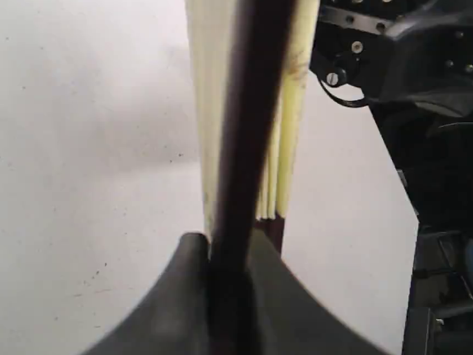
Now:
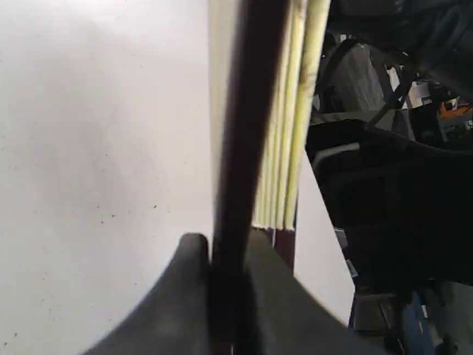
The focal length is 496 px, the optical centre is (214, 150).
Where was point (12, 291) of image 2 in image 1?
[99, 226]
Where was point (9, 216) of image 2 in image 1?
[87, 157]
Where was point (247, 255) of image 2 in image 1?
on the gripper
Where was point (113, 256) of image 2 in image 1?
[185, 193]
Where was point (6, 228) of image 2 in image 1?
[86, 168]
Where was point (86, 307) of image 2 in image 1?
[166, 241]
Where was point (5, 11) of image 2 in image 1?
out of view
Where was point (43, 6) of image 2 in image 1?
out of view
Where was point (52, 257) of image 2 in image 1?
[130, 195]
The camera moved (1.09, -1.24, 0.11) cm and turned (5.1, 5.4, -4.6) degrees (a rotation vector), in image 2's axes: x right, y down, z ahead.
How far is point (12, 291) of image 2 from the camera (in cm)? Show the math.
In image 1: (99, 226)
Lens distortion: small
Without the rotation = (99, 226) rotated by (-5.1, -5.4, 4.6) degrees = (38, 263)
Disparity in y = 263 − 291 = -28 px
Pixels from centre = 263 − 150 = 113 px
Depth = (focal length × move down − pixels from centre × move ahead) / disparity = (496 × (-1.24) − 113 × 0.11) / (-28) = (-615.04 − 12.43) / (-28) = -627.47 / (-28) = 22.4 cm
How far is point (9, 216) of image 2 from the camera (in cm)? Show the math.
In image 1: (87, 157)
Lens distortion: small
Without the rotation = (87, 157) rotated by (-5.1, -5.4, 4.6) degrees = (33, 190)
Disparity in y = 190 − 216 = -26 px
Pixels from centre = 190 − 150 = 40 px
Depth = (focal length × move down − pixels from centre × move ahead) / disparity = (496 × (-1.24) − 40 × 0.11) / (-26) = (-615.04 − 4.4) / (-26) = -619.44 / (-26) = 23.8 cm
